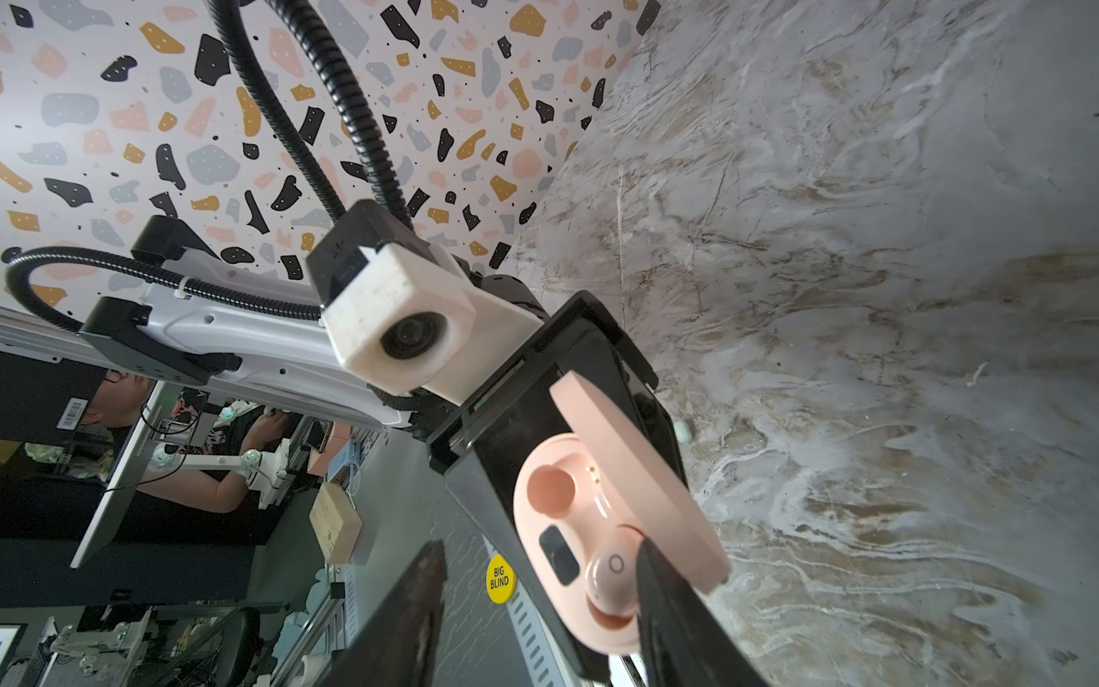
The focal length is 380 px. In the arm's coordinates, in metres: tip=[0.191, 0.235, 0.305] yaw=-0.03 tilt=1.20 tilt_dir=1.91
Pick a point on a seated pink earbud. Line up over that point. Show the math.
Seated pink earbud: pixel (612, 570)
Spot straight below the gripper: (593, 565)
Offset right in the image ≈ 0.006 m
Offset up in the image ≈ -0.002 m
Image right, in the arm's axes = (cos(yaw), sin(yaw)) = (cos(-0.03), sin(-0.03)) = (1.000, -0.030)
Image up, in the arm's axes = (-sin(yaw), cos(yaw)) = (0.030, 1.000)
Move = offset right × image right + offset up × image up = 0.006 × (1.000, -0.030) + (-0.002) × (0.030, 1.000) = (0.006, -0.002) m
Target = tip + move = (0.191, 0.235) + (0.006, -0.002) = (0.197, 0.233) m
Length of the move = √(0.006² + (-0.002)²) = 0.006 m
Lined up before moving (within 0.02 m)? 0.006 < 0.02, so yes
